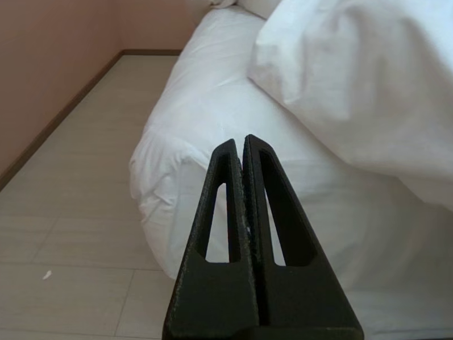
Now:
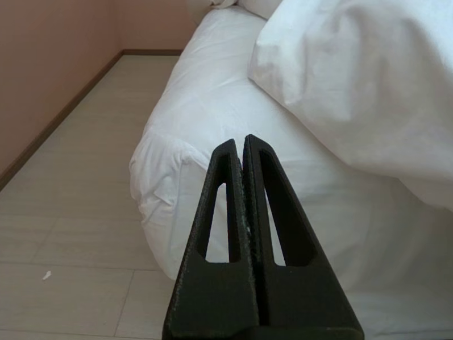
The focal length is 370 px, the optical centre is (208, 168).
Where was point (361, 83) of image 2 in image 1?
[360, 82]
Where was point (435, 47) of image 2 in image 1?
[433, 46]
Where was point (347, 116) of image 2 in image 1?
[346, 115]
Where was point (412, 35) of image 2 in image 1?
[411, 34]
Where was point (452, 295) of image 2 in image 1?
[452, 294]
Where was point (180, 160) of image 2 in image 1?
[180, 159]
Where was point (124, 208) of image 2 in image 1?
[124, 208]
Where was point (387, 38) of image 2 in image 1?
[385, 37]
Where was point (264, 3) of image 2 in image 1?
[263, 3]
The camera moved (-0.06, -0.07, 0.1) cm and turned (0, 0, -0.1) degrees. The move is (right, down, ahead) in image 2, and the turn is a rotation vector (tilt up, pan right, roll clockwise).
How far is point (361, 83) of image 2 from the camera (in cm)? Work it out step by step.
Match in image 1: (360, 82)
Lens distortion: small
Without the rotation = (360, 82) rotated by (0, 0, 0.1) degrees = (360, 82)
Parallax in x = 360 - 361 = -1 px, too small to triangulate
Estimated depth ≈ 37.2 cm
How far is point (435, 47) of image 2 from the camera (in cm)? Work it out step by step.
Match in image 1: (433, 46)
Lens distortion: small
Without the rotation = (433, 46) rotated by (0, 0, 0.1) degrees = (433, 46)
Parallax in x = 433 - 435 = -2 px, too small to triangulate
Estimated depth ≈ 29.7 cm
